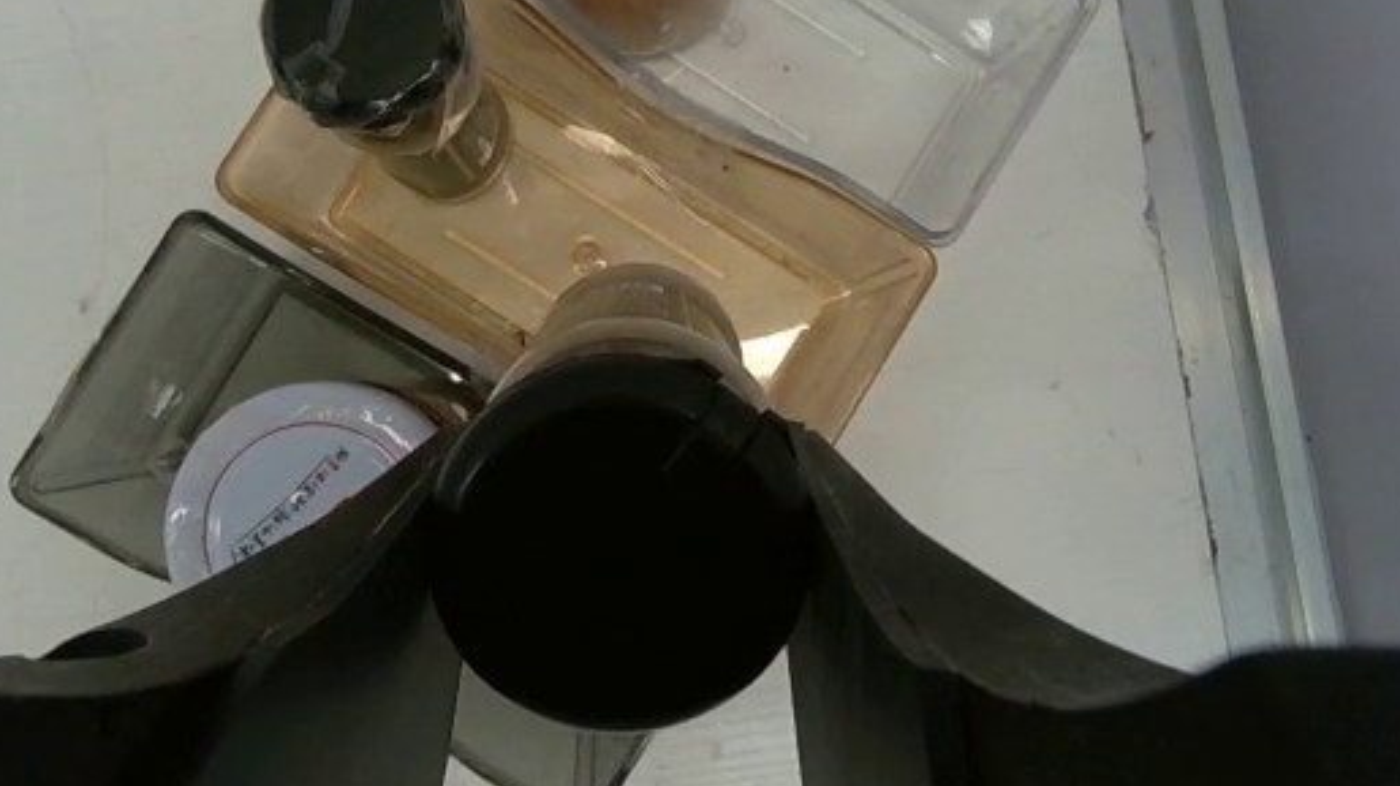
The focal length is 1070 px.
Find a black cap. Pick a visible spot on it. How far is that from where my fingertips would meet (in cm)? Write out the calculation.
Where the fingertips would meet: at (632, 453), depth ≈ 14.9 cm
Black cap: at (626, 550), depth ≈ 11.5 cm
Forward = object depth − fingertip depth = 11.5 − 14.9 = -3.4 cm
Right of the fingertips ≈ 0.1 cm
Down from the fingertips ≈ 0.7 cm
Total distance = √(forward² + right² + down²) = √((-3.4)² + 0.1² + 0.7²) = 3.5 cm
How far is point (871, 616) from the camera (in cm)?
8.3
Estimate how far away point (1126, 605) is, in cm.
32.5
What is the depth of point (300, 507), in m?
0.22
